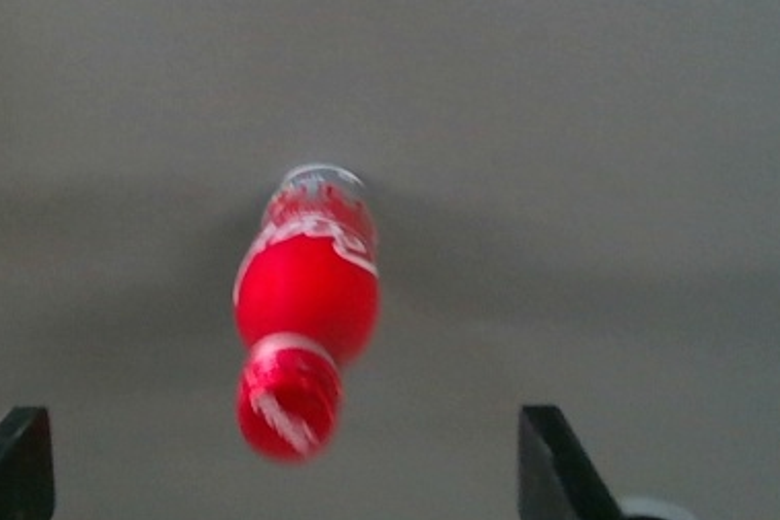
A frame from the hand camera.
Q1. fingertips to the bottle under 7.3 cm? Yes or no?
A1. no

